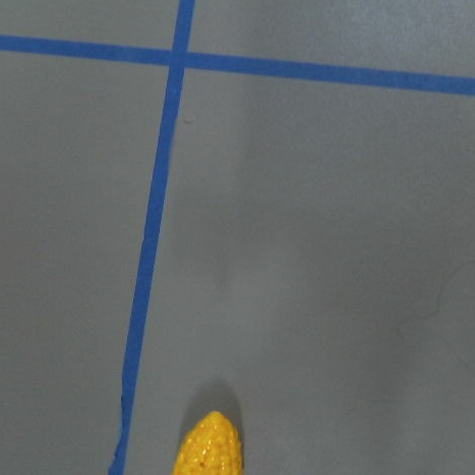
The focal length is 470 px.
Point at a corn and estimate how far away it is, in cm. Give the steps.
Position in the image: (211, 449)
Edge pixels: (182, 442), (239, 442)
Span in the image = 239 − 182 = 57 px
Physical span ≈ 3.1 cm
Distance = focal length × physical span ÷ span in the image = 470 × 3.1 ÷ 57 = 25.6 cm
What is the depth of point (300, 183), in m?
0.279
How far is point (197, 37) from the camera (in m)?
0.289
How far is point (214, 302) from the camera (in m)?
0.284
